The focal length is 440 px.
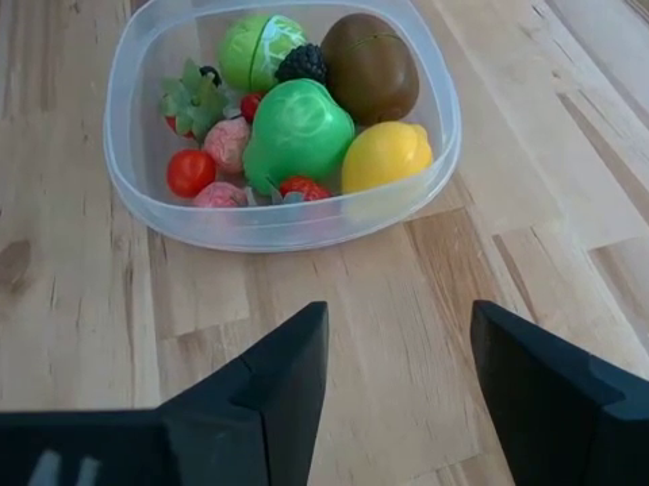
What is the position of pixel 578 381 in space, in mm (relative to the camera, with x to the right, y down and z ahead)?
(38, 21, 62)

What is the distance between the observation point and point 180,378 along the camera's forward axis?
200 mm

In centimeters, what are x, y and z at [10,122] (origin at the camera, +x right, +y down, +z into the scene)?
(-18.6, -7.2, 27.8)

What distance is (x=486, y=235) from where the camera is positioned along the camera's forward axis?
0.23 meters

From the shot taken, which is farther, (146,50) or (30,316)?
(146,50)

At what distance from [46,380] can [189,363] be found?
61 mm

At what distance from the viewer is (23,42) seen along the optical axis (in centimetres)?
31.4

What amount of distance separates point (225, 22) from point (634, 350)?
11.37 inches

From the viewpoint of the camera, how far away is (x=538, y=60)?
29.6 centimetres

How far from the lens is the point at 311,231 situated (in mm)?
210

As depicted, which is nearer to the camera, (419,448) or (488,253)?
(419,448)

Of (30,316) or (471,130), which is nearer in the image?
(30,316)

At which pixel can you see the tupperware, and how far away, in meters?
[311,227], 0.208 meters

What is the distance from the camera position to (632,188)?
0.24 meters

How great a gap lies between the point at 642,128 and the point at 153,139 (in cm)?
30.4

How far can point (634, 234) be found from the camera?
22.6cm

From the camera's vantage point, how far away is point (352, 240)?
23.1 cm

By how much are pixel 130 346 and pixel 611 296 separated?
23.5 centimetres
